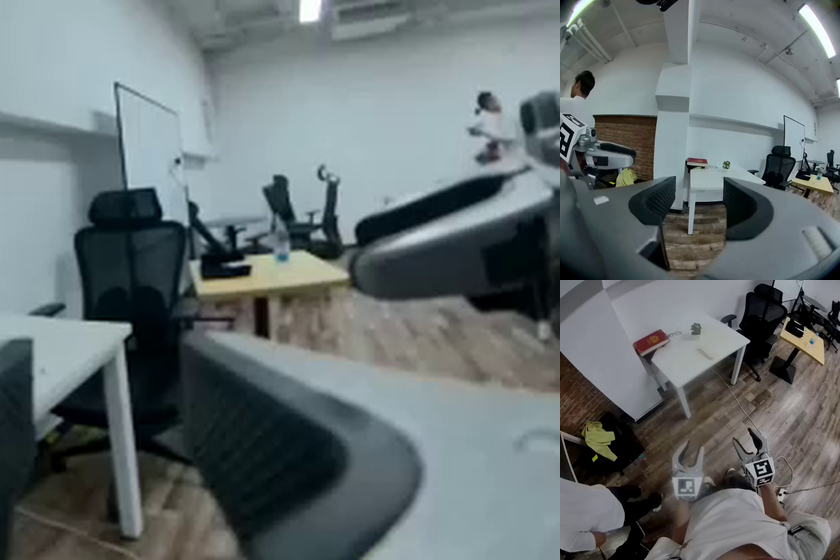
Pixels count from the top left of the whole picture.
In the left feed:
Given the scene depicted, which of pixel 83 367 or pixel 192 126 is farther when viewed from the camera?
pixel 192 126

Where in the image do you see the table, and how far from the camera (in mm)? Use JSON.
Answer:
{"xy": [60, 343], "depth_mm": 948}

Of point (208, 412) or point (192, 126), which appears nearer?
point (208, 412)

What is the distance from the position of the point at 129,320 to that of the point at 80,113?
0.955m

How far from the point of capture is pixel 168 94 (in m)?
2.835

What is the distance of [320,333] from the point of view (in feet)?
9.409

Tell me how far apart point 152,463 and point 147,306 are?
0.631 metres

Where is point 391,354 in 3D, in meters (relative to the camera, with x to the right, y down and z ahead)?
(0.630, 0.423, 2.519)

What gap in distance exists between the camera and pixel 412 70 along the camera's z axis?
4528 mm

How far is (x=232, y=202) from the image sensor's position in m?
4.703

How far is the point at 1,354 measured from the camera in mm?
91

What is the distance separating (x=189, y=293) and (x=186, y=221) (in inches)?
44.98

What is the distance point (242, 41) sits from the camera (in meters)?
4.348

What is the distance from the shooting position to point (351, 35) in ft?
14.275

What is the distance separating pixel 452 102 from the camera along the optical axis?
4.578 meters

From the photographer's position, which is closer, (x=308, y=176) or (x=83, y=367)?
(x=83, y=367)

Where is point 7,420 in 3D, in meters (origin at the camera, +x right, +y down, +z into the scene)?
(-0.066, 0.042, 0.092)

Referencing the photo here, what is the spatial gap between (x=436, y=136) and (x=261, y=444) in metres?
5.106
